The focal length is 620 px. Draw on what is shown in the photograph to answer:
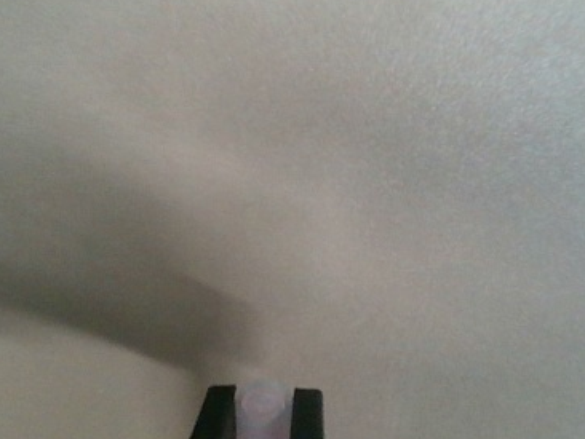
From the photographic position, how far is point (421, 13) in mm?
143

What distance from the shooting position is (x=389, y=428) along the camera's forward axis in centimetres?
19.5

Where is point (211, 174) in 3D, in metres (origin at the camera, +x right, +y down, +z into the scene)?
(-0.020, -0.011, 0.158)

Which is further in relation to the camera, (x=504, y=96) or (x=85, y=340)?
(x=85, y=340)

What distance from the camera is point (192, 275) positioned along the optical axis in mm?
170

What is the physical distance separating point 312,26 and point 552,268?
0.095 meters

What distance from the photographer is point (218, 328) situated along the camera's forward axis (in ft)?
0.582

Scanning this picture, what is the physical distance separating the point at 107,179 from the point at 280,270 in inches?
2.02

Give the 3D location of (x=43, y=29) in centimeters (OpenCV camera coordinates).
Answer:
(-5.7, -4.4, 14.2)

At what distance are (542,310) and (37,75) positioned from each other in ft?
0.490

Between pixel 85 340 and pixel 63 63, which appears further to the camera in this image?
pixel 85 340

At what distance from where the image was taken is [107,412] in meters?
0.188

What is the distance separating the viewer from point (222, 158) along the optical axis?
0.156m

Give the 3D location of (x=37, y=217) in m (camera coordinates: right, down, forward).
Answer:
(-0.066, 0.000, 0.161)

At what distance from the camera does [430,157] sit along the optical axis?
0.518 ft

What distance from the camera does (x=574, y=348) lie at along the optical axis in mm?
185

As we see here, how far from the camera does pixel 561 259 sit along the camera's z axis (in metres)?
0.172

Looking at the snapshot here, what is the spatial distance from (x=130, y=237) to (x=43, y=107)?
0.128ft

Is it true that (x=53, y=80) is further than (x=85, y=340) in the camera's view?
No

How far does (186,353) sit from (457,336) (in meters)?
0.080

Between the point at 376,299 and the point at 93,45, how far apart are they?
99mm
